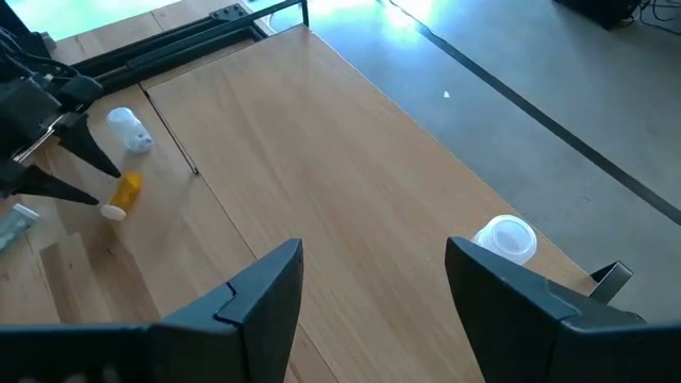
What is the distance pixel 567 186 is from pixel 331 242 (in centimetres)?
156.7

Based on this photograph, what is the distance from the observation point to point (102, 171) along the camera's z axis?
0.431 metres

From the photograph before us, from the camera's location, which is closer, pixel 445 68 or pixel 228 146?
pixel 228 146

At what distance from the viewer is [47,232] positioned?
42.0cm

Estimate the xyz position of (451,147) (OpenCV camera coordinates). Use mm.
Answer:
(480, -205, 1587)

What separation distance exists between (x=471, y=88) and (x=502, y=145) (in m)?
0.378

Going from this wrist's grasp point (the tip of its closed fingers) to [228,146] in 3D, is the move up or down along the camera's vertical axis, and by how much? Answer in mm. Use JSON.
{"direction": "up", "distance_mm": 60}

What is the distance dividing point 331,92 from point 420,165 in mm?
123

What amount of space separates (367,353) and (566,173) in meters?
1.630

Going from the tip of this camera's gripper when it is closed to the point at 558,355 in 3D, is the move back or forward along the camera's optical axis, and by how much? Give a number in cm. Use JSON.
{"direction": "back", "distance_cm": 5.0}

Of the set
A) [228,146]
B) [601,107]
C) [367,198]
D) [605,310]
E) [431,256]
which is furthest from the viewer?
[601,107]

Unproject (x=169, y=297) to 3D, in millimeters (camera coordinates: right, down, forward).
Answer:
(-200, 119, 385)

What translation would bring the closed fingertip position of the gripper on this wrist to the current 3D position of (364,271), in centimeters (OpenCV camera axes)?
(0.2, 4.2, 15.0)

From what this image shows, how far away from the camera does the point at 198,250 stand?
414mm

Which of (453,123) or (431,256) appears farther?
(453,123)

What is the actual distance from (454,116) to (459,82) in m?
0.251

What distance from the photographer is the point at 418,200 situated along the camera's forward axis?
11.52 inches

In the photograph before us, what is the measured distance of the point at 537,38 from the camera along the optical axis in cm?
203.2

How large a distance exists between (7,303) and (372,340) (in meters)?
0.415

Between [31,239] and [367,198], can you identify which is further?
[31,239]

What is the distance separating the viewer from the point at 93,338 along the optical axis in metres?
0.034

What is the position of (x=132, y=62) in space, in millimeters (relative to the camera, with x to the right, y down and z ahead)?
(-352, -212, 558)

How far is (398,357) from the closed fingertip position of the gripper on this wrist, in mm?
154

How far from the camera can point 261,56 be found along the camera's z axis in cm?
38.1

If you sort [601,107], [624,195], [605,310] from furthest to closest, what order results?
[601,107] > [624,195] > [605,310]

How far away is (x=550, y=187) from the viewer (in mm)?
1489

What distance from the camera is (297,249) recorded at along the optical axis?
3.74 inches
